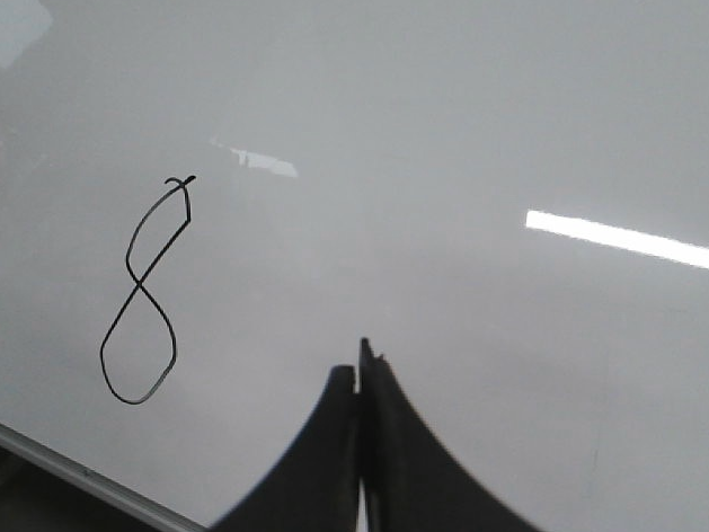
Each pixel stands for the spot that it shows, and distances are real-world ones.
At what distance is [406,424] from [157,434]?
401 mm

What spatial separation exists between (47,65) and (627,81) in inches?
17.66

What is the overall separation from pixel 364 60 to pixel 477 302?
0.580ft

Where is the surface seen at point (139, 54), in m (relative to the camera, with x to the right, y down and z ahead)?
(-0.170, -0.167, 0.438)

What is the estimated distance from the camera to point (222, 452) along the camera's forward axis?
1.365ft

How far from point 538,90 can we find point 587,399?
0.18 m

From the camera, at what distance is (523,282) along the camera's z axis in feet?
1.10

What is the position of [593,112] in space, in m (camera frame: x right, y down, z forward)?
(0.138, -0.089, 0.322)

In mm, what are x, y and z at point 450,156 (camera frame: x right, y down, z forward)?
(61, -70, 352)

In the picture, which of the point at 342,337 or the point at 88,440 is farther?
the point at 88,440

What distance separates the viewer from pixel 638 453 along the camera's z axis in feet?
1.03

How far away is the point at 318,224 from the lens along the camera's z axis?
386mm

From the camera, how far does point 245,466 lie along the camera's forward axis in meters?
0.41

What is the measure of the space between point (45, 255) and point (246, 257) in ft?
0.65

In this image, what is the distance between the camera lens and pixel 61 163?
1.539ft

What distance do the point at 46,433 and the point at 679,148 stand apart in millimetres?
519

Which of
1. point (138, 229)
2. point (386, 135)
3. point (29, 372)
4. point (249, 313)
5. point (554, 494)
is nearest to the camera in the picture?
point (554, 494)

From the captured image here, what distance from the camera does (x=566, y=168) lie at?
328 millimetres

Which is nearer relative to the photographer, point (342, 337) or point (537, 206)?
point (537, 206)

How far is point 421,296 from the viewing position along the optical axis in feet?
1.18

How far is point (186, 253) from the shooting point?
0.43m

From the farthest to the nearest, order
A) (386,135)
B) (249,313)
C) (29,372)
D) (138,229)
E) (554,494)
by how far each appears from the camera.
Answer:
(29,372)
(138,229)
(249,313)
(386,135)
(554,494)

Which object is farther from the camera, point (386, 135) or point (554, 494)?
point (386, 135)
